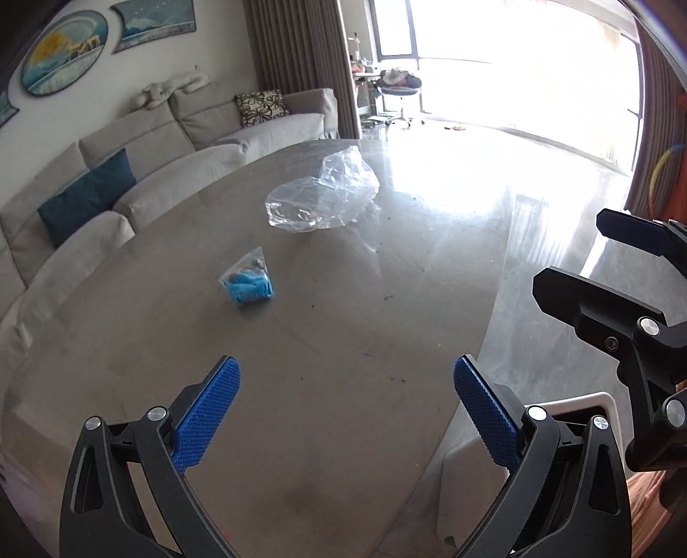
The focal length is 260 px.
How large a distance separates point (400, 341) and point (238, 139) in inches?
60.88

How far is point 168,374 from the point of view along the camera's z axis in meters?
0.198

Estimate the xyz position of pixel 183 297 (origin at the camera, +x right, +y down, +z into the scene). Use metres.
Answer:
(-0.193, 0.012, 0.275)

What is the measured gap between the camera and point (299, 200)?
0.267m

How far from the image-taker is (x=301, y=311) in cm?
23.9

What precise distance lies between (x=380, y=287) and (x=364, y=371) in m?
0.088

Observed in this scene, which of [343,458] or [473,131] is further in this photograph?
[473,131]

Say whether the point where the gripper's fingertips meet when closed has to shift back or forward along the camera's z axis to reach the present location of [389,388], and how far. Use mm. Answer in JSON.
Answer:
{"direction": "forward", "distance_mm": 45}

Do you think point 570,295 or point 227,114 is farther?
point 227,114

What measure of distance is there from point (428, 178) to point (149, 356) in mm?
493

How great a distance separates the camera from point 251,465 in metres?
0.141

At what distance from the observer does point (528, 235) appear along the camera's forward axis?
95.9 cm

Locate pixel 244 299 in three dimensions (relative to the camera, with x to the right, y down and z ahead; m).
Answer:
(-0.097, 0.012, 0.245)

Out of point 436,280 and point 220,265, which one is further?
point 220,265

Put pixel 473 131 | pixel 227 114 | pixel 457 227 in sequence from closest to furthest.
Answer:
pixel 457 227 → pixel 227 114 → pixel 473 131

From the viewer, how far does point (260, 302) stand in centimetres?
25.4

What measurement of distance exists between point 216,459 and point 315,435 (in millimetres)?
78

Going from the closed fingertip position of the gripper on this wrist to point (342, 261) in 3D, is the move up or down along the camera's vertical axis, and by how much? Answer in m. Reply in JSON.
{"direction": "up", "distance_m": 0.062}

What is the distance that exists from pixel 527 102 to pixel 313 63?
2728mm

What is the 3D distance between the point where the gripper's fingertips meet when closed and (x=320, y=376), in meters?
0.069

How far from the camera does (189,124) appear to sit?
135.7 centimetres

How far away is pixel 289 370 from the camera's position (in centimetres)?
19.6

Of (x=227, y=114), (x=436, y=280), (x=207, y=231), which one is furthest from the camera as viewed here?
(x=227, y=114)

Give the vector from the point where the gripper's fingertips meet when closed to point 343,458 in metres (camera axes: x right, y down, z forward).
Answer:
(0.000, 0.074, 0.012)

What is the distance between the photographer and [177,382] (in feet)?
0.631

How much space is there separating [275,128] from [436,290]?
161.3 centimetres

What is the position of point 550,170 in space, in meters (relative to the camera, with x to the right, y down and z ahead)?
(1.734, -0.984, 1.559)
